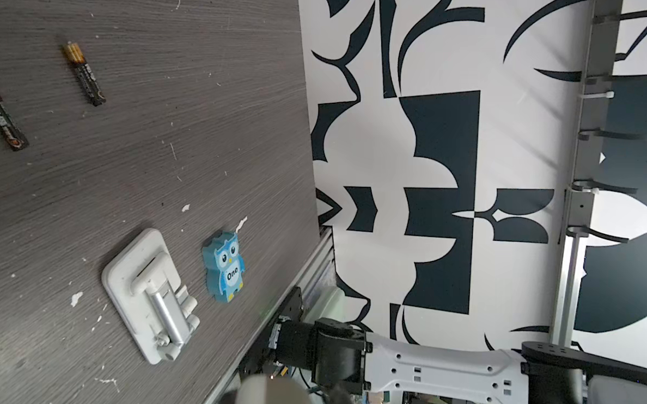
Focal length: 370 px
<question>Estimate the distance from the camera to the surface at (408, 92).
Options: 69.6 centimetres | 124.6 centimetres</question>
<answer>69.6 centimetres</answer>
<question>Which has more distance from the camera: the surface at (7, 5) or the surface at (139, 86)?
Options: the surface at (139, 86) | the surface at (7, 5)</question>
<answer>the surface at (139, 86)</answer>
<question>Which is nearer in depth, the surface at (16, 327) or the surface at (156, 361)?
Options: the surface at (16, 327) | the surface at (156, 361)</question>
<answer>the surface at (16, 327)</answer>
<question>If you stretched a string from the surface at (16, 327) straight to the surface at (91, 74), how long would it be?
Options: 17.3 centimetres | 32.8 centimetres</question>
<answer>17.3 centimetres</answer>
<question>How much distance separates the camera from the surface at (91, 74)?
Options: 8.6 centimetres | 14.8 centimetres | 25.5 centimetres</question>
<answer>25.5 centimetres</answer>
